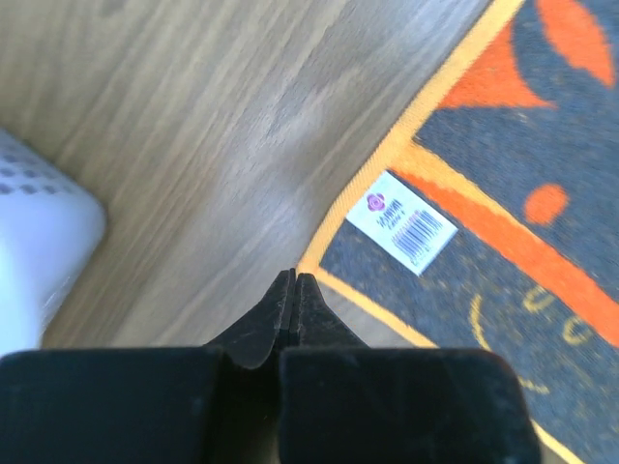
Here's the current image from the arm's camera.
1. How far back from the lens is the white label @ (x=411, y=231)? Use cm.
19.2cm
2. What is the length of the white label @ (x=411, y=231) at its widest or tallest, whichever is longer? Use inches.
1.9in
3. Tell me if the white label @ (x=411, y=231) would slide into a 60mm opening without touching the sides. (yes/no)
yes
